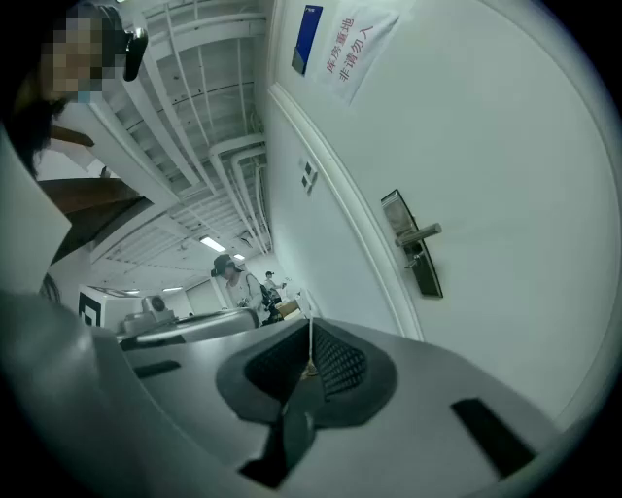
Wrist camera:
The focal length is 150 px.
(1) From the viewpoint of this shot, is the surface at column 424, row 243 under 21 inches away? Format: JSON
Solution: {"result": true}
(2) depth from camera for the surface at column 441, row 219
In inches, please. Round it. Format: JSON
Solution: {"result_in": 10}
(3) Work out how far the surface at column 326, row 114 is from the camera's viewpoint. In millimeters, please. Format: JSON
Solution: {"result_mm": 412}
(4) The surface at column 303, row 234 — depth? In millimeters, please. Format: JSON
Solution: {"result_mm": 1263}
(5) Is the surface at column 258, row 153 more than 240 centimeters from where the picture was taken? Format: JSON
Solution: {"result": false}
